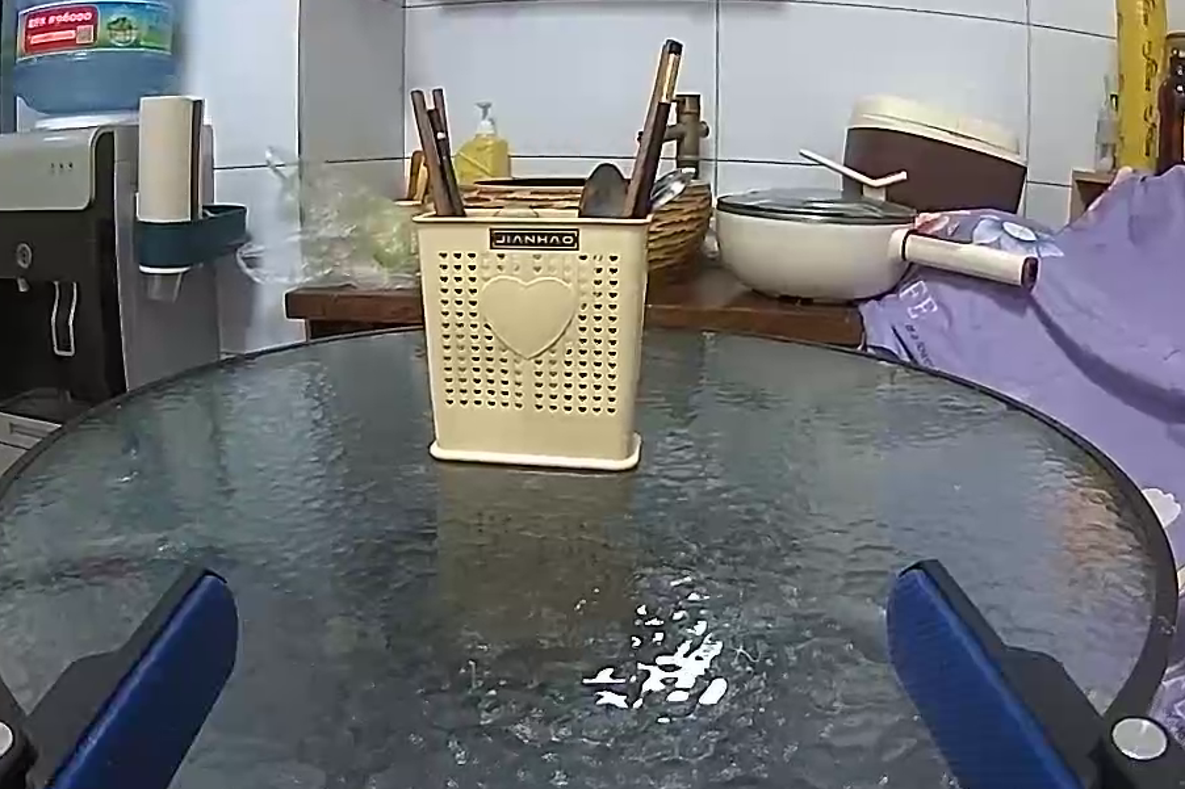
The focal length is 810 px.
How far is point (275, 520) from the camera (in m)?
0.43
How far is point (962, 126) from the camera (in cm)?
114.6
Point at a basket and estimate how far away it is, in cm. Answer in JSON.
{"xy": [534, 306], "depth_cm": 48.6}
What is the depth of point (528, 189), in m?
1.07
